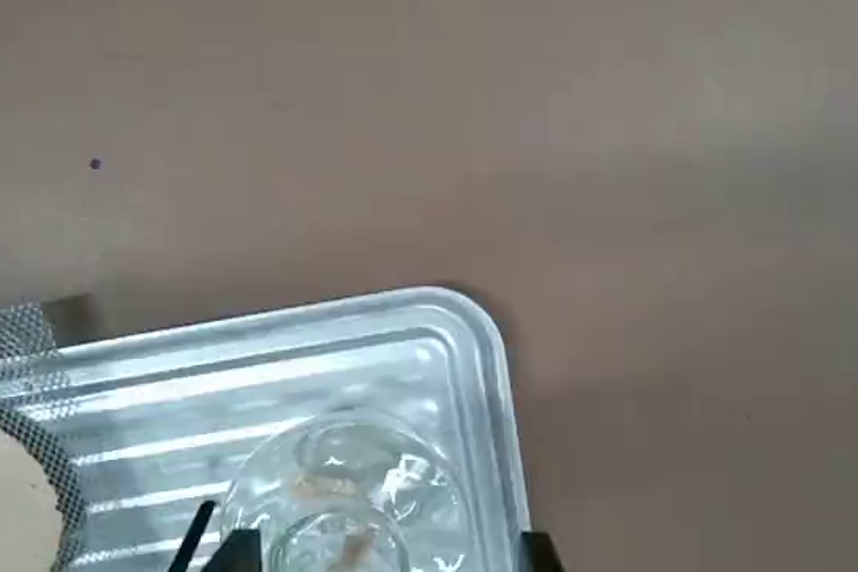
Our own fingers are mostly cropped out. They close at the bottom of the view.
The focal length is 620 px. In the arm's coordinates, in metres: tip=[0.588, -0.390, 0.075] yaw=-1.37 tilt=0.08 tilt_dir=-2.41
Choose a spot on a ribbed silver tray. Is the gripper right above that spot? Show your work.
Ribbed silver tray: pixel (174, 405)
Spot straight below the gripper: (397, 451)
Offset right in the picture ≈ -0.083 m
Offset up in the picture ≈ 0.018 m
Picture right, in the arm's axes = (cos(yaw), sin(yaw)) = (cos(-1.37), sin(-1.37)) = (0.199, -0.980)
Picture up, in the arm's axes = (-sin(yaw), cos(yaw)) = (0.980, 0.199)
Move = offset right × picture right + offset up × picture up = -0.083 × (0.199, -0.980) + 0.018 × (0.980, 0.199) = (0.001, 0.085) m
Target = tip + move = (0.588, -0.390) + (0.001, 0.085) = (0.589, -0.305) m
Distance to move = √(0.001² + 0.085²) = 0.085 m
Lined up (within 0.02 m)? 0.085 ≥ 0.02, so no
